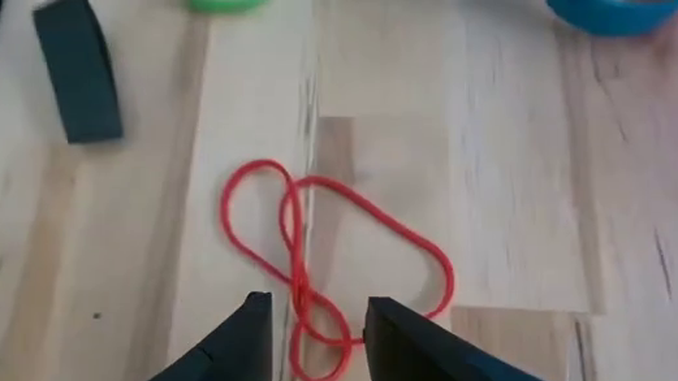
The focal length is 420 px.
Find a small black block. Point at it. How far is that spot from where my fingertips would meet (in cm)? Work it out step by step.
Where the fingertips would meet: pixel (323, 307), depth ≈ 10.9 cm
Small black block: pixel (72, 39), depth ≈ 14.8 cm
Ahead = object depth - fingertip depth = 14.8 - 10.9 = 3.9 cm
Right of the fingertips ≈ -8.5 cm
Down from the fingertips ≈ -8.8 cm
Total distance = sqrt(ahead^2 + right^2 + down^2) = sqrt(3.9^2 + (-8.5)^2 + (-8.8)^2) = 12.8 cm
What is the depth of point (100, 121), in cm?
14.6
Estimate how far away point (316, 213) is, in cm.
13.9
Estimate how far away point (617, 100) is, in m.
0.14
